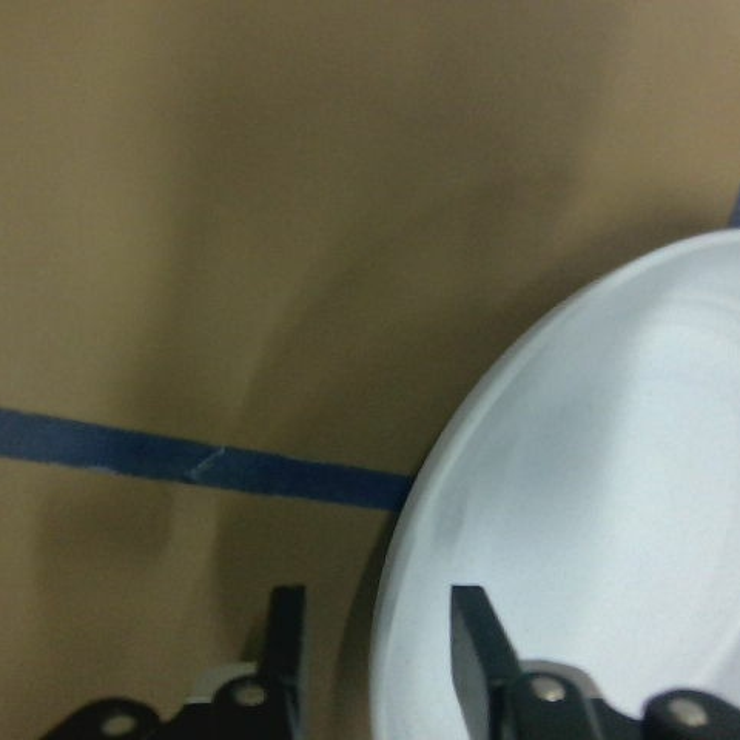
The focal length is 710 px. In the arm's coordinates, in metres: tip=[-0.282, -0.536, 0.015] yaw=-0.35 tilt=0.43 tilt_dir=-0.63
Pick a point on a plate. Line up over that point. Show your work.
Plate: pixel (618, 481)
Going straight down, the gripper lands at: (378, 629)
Error right in the image ≈ 0.093 m
Error up in the image ≈ 0.011 m
Image right, in the arm's axes = (cos(yaw), sin(yaw)) = (cos(-0.35), sin(-0.35)) = (0.939, -0.343)
Image up, in the arm's axes = (-sin(yaw), cos(yaw)) = (0.343, 0.939)
Move = error right × image right + error up × image up = 0.093 × (0.939, -0.343) + 0.011 × (0.343, 0.939) = (0.091, -0.022) m
New position = tip + move = (-0.282, -0.536) + (0.091, -0.022) = (-0.191, -0.558) m
Length of the move = √(0.091² + (-0.022)²) = 0.094 m
Lined up before the move (within 0.02 m)? 0.094 ≥ 0.02, so no
